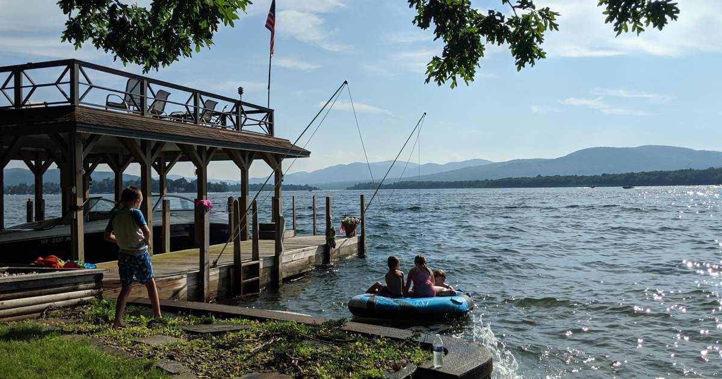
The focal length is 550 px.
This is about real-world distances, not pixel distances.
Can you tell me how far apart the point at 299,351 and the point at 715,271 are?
19.3m

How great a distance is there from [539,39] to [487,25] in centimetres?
78

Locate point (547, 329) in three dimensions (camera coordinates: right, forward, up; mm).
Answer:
(4204, 12305, -3155)

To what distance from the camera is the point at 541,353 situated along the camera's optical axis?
1052cm

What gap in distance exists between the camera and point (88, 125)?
1115 centimetres

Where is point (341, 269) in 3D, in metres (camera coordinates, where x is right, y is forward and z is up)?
(-0.72, 20.27, -2.94)

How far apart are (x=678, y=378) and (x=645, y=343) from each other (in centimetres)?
194

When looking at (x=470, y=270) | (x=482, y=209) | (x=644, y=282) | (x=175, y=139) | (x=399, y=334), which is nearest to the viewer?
(x=399, y=334)

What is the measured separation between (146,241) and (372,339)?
3.48 meters

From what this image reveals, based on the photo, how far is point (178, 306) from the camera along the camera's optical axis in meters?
9.39

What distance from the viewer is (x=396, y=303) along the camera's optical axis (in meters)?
12.0

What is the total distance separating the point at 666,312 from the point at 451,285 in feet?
21.5

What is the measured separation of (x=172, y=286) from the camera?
1182 centimetres

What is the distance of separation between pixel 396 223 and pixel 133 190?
40.7m

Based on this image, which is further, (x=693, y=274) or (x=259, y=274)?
(x=693, y=274)

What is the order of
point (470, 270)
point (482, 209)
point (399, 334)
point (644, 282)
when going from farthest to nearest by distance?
point (482, 209) → point (470, 270) → point (644, 282) → point (399, 334)

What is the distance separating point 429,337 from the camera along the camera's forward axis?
7.56 metres

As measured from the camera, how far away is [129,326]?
25.8ft

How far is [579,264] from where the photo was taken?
22328 mm

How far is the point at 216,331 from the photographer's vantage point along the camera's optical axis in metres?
7.74

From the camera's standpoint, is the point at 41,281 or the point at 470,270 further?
the point at 470,270

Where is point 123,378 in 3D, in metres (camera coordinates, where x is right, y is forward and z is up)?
(-2.44, 5.62, -1.94)

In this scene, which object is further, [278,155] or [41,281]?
[278,155]
